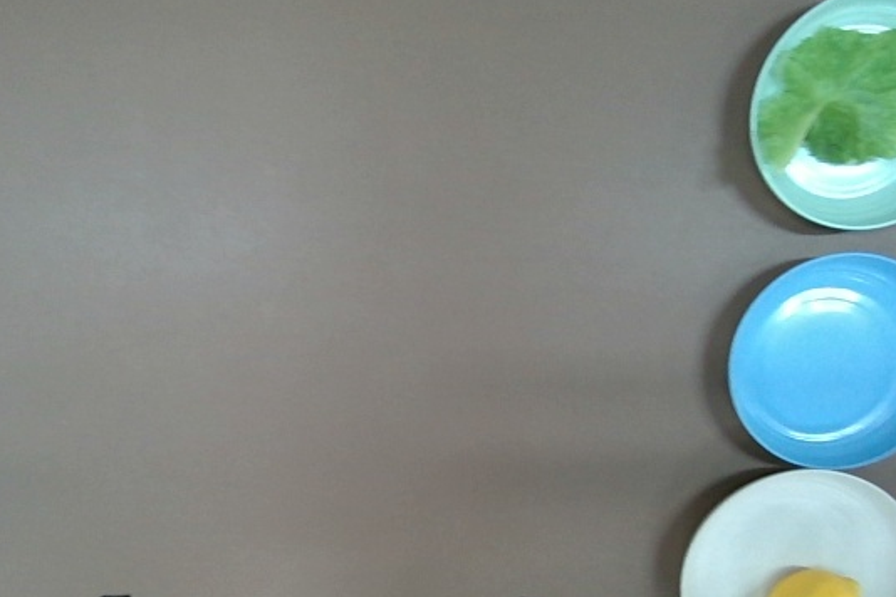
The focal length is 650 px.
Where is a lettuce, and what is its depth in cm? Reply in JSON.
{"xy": [836, 104], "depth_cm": 55.3}
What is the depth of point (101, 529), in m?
0.651
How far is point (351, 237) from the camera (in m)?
0.601
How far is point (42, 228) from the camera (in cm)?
60.9
